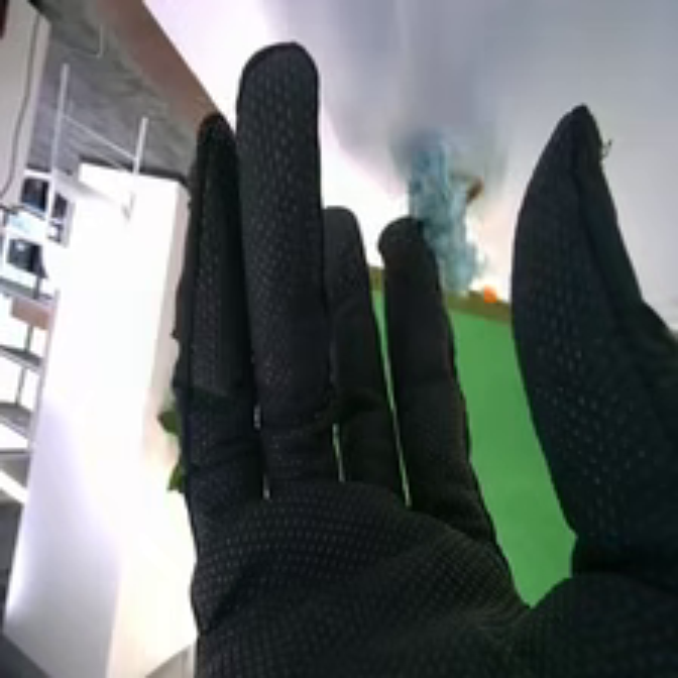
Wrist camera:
### How far away does the point at x=74, y=264 sit from the point where this was shot?
2.88 m

### From the viewpoint of this shot, is the point at x=167, y=174 under 2.2 m away?
no

### Which one is closer up, the point at x=107, y=419 or the point at x=543, y=485?
the point at x=543, y=485

### Distance, the point at x=62, y=546 to the point at x=89, y=304?
1.10 m

